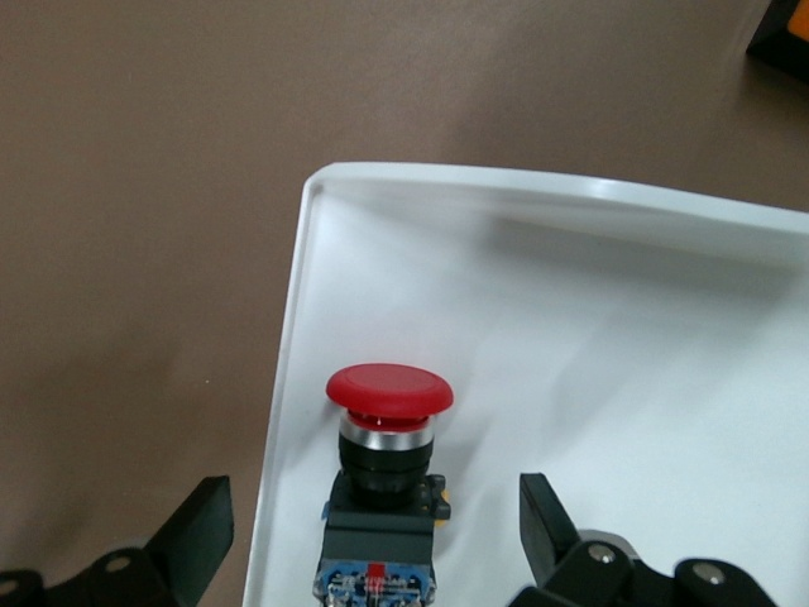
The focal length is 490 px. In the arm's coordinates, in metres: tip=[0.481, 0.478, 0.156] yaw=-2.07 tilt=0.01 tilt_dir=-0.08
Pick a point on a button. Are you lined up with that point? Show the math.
Button: pixel (383, 487)
Going straight down, the gripper lands at: (376, 474)
Gap right in the picture ≈ 0.002 m
Gap up in the picture ≈ -0.004 m
Picture right, in the arm's axes = (cos(yaw), sin(yaw)) = (cos(-2.07), sin(-2.07)) = (-0.479, -0.878)
Picture up, in the arm's axes = (-sin(yaw), cos(yaw)) = (0.878, -0.479)
Move = gap right × picture right + gap up × picture up = 0.002 × (-0.479, -0.878) + (-0.004) × (0.878, -0.479) = (-0.004, 0.000) m
Goal = tip + move = (0.481, 0.478) + (-0.004, 0.000) = (0.477, 0.478) m
Length of the move = √((-0.004)² + 0.000²) = 0.004 m
Lined up (within 0.02 m)? 0.004 < 0.02, so yes
